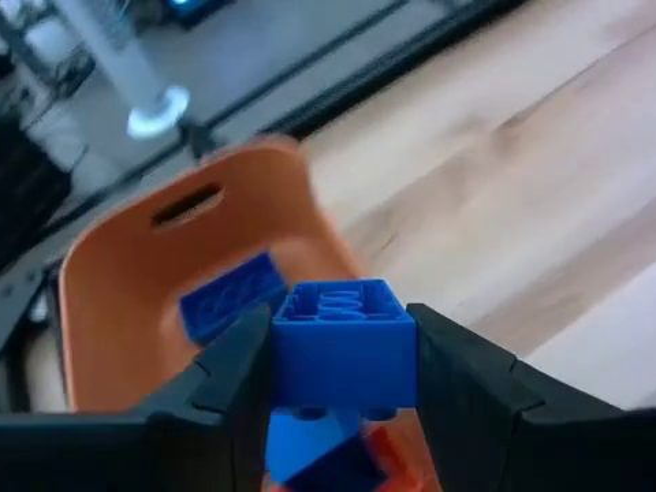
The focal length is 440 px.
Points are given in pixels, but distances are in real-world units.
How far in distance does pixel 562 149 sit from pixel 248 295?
22.3 cm

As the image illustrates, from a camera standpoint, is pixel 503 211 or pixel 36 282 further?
pixel 36 282

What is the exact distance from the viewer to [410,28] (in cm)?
180.1

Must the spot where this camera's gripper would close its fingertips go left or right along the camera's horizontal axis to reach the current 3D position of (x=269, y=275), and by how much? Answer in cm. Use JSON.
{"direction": "left", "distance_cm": 3.7}

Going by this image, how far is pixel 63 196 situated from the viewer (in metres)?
1.755

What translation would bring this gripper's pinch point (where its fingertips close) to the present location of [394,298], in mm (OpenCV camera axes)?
(15, -6, 8)

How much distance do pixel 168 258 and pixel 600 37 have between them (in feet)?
1.165

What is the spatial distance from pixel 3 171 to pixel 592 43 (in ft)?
6.073

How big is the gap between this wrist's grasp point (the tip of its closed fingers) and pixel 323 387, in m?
0.020

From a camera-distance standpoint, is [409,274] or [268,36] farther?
[268,36]

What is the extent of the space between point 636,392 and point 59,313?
340mm

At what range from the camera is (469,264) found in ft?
0.876

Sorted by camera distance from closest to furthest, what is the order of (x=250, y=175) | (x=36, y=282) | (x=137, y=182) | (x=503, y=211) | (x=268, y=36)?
(x=250, y=175), (x=503, y=211), (x=36, y=282), (x=137, y=182), (x=268, y=36)

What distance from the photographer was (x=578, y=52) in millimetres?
344

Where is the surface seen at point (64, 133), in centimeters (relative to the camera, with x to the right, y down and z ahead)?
(-126.5, -54.3, 203.3)

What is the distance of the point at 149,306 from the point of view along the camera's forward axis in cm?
26.9

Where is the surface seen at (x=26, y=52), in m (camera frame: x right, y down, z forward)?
(-1.605, -1.032, 2.233)

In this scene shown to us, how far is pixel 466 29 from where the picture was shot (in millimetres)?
380

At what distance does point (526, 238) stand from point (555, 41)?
0.616 feet

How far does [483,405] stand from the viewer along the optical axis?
0.224ft

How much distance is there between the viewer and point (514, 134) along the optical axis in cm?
31.4

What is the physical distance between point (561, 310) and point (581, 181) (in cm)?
9.1

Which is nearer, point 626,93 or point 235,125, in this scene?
point 626,93

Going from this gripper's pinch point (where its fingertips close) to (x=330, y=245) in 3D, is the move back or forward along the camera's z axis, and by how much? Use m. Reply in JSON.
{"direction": "forward", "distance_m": 0.153}

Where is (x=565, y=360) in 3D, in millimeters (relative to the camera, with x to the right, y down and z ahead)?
(117, 57, 227)

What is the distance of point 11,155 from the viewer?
156.5cm

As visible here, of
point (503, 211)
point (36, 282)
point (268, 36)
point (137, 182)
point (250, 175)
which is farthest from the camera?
point (268, 36)
